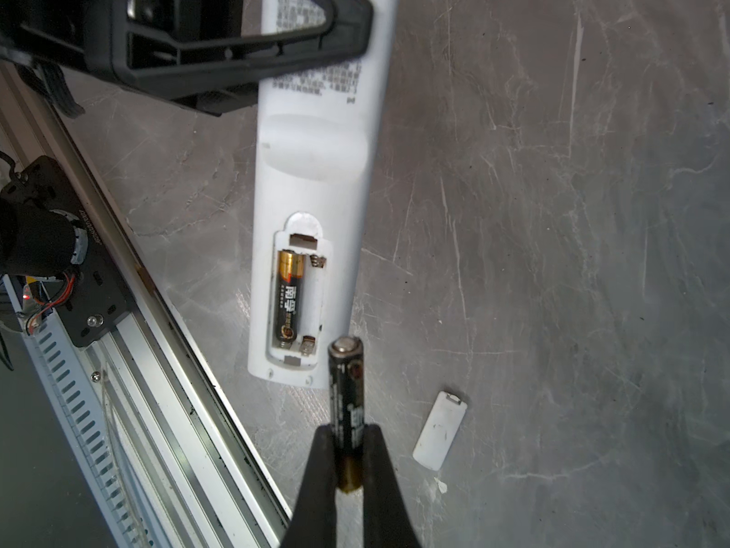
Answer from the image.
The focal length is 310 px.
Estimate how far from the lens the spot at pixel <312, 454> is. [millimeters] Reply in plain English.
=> Roughly 80 millimeters from the viewpoint.
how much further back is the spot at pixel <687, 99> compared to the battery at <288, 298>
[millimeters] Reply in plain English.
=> Something like 137 millimeters.
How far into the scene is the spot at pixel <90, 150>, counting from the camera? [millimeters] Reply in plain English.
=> It's roughly 332 millimeters from the lens.
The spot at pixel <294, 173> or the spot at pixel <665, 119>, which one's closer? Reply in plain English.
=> The spot at pixel <294, 173>, by the look of it.
